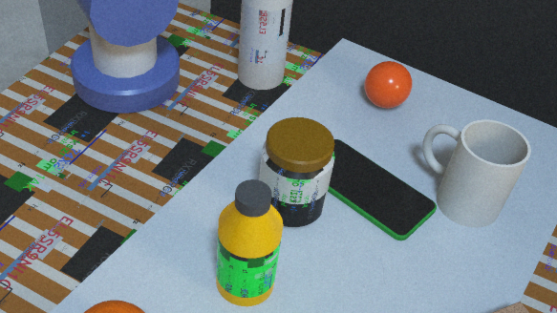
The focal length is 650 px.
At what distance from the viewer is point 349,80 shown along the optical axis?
2.805 feet

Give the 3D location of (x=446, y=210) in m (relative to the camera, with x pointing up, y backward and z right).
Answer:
(-0.057, -0.699, 0.177)

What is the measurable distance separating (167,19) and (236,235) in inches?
11.79

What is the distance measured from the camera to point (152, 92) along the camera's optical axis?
0.765 meters

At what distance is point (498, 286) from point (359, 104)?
11.19 inches

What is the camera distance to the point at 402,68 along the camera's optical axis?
0.792 metres

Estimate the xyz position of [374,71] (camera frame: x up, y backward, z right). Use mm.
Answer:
(102, -795, 114)

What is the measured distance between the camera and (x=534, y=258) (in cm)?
67.5

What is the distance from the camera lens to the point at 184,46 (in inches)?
34.70

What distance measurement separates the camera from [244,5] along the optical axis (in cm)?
76.2

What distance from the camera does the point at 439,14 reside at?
104.8 cm

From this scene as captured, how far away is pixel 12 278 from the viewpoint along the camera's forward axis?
599 millimetres

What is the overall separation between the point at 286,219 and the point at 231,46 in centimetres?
32.5

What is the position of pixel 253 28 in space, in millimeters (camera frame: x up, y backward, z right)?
(151, -768, -30)

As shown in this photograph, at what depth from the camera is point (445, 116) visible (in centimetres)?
82.0
